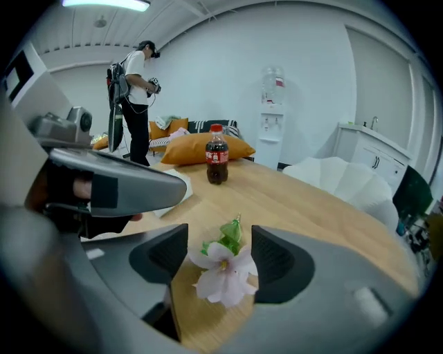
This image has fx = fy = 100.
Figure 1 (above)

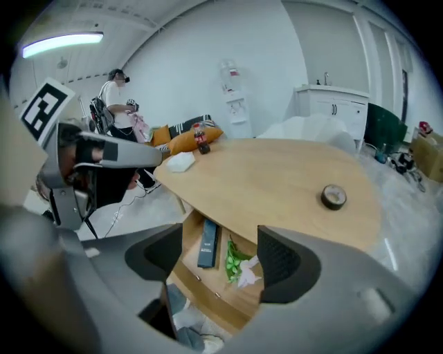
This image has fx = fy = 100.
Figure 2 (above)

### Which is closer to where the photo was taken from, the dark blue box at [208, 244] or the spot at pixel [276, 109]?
the dark blue box at [208, 244]

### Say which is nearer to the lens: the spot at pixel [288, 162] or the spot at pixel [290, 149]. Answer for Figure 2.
the spot at pixel [288, 162]

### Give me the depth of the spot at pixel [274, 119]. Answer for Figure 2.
4.6 feet

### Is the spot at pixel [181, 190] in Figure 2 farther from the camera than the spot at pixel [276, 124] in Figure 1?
no

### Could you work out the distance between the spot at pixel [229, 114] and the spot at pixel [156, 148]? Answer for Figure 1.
4.7 feet

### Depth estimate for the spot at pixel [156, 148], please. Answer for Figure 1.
5.7 feet

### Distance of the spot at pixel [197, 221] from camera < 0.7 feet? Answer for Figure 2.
no

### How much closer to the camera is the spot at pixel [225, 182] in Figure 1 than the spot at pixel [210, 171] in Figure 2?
0.3 feet

